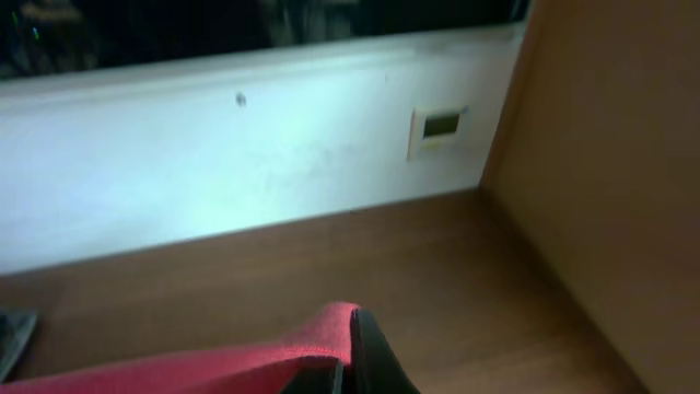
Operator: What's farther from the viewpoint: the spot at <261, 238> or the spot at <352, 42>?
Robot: The spot at <261, 238>
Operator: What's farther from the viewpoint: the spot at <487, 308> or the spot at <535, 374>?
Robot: The spot at <487, 308>
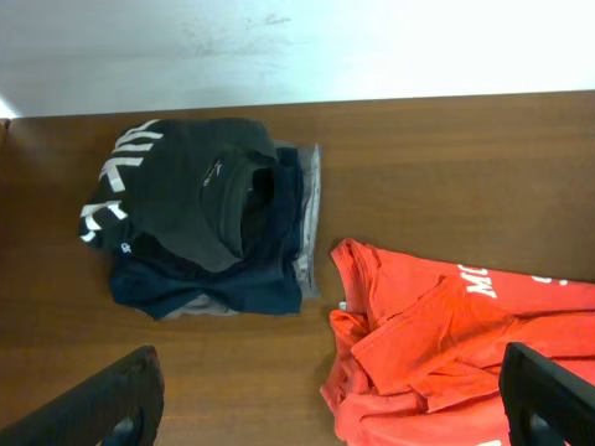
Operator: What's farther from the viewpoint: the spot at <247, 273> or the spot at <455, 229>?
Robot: The spot at <455, 229>
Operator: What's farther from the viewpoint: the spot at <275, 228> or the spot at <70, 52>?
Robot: The spot at <70, 52>
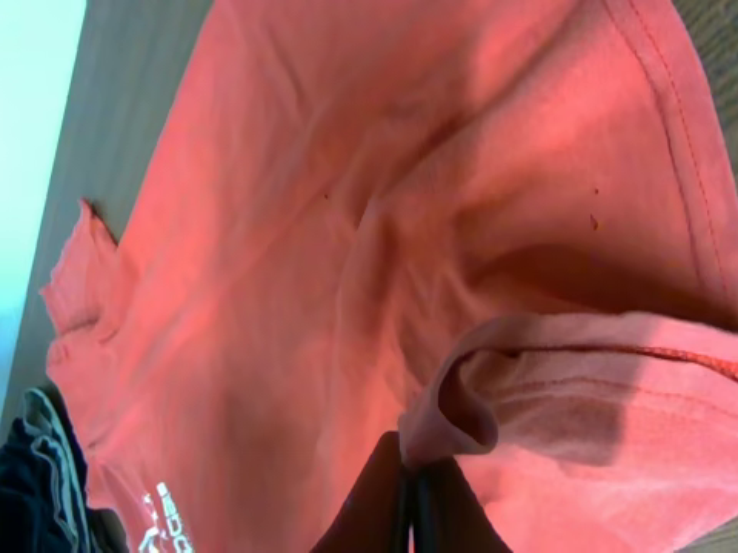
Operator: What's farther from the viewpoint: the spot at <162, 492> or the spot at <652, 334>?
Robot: The spot at <162, 492>
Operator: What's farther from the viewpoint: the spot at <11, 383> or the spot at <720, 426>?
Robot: The spot at <11, 383>
